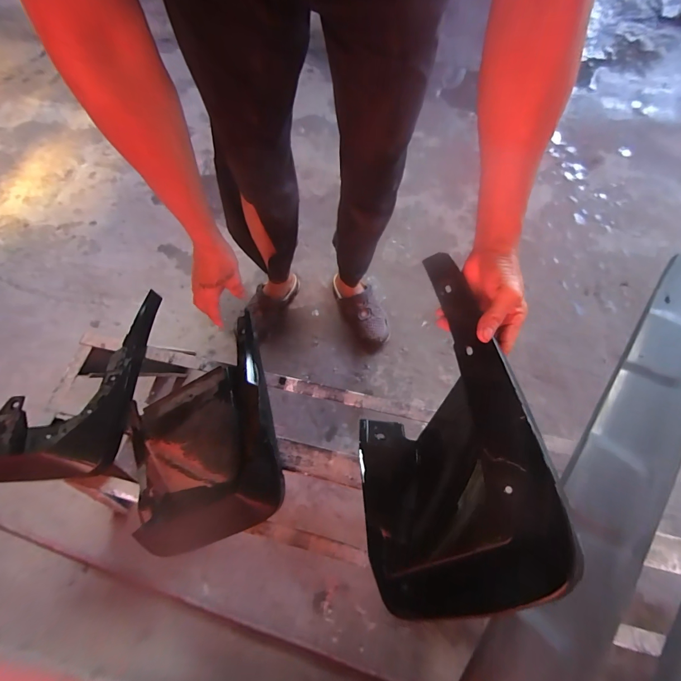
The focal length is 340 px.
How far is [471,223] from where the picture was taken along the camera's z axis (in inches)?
46.32

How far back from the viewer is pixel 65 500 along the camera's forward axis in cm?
87.5

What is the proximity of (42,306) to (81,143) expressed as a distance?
0.71 m

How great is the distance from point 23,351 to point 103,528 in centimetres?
60.6

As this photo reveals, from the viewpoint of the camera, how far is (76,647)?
73.8 centimetres

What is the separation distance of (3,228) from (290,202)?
1.18m

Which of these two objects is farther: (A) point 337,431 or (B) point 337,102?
(A) point 337,431

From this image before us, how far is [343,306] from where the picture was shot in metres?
1.06

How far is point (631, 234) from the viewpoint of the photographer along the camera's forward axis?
1.10 m

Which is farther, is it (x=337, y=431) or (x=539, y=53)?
(x=337, y=431)

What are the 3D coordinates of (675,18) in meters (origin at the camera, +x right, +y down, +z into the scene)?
(1.403, -1.350, 1.430)

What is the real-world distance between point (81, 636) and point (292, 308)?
91.1 centimetres

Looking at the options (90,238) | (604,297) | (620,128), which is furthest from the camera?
(620,128)

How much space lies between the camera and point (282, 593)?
781mm

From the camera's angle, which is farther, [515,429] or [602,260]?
[602,260]

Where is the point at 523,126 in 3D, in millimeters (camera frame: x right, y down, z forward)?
(190, -222, 354)

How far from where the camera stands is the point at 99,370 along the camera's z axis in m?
0.69

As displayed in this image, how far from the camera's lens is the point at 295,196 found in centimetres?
79.8

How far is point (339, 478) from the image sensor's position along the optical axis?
22.66 inches

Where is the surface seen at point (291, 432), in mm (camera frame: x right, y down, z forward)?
(-132, 245, 911)

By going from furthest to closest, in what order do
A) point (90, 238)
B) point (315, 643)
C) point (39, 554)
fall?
point (90, 238) → point (39, 554) → point (315, 643)

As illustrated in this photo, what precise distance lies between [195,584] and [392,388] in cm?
67.4

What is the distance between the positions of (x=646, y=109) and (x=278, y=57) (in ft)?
5.13
